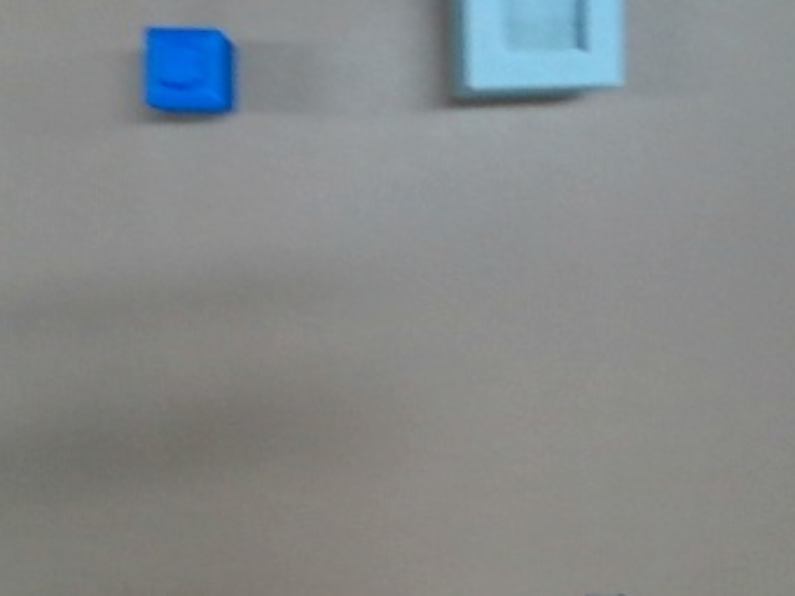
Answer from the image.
### Looking at the small bright-blue plastic block at (188, 61), how wide is it?
4.9 centimeters.

### Depth reading at the small bright-blue plastic block at (188, 61)?
51.5 centimeters.

